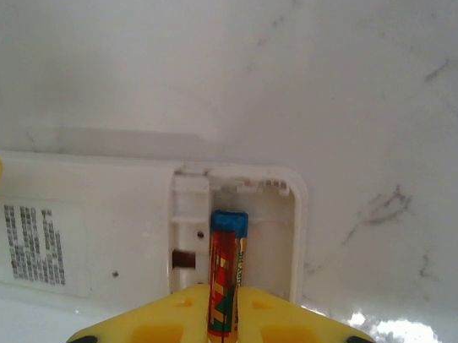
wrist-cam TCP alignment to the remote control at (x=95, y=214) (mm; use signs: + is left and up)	(+38, +20)
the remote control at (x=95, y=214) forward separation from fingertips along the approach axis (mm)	14
